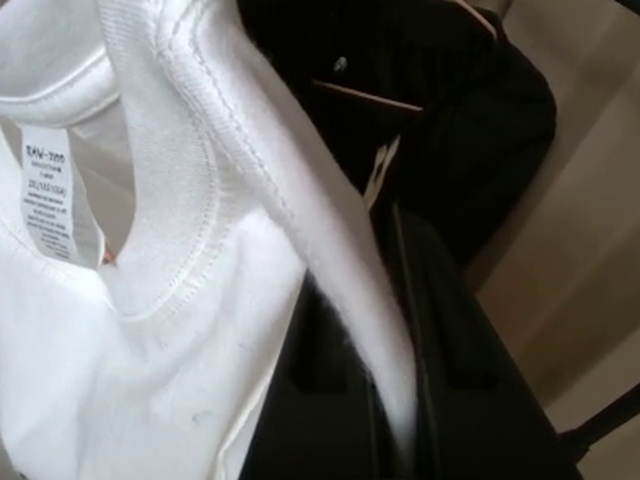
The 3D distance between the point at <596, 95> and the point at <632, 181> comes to 121 millimeters.
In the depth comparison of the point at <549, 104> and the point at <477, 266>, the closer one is the point at <549, 104>.
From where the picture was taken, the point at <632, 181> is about 667 millimeters away.
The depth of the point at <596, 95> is 668 millimeters.
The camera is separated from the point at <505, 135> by 613 millimeters.
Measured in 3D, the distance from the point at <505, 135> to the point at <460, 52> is 114 millimeters.
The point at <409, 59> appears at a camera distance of 563 millimeters.
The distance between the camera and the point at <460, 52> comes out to 569 millimeters.
